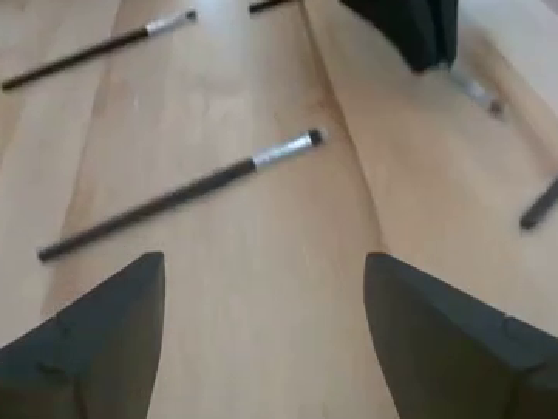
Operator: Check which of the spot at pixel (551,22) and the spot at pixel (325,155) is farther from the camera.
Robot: The spot at pixel (551,22).
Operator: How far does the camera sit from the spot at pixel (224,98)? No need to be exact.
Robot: 11 in.
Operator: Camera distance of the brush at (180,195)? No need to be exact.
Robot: 9 in.
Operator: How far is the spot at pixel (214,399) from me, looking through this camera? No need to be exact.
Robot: 6 in.
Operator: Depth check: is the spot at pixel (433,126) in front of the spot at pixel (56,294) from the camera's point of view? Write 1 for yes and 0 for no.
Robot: 0
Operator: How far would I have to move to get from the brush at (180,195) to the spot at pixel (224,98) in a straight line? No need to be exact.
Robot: 3 in.
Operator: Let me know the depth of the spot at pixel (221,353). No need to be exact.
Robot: 7 in.
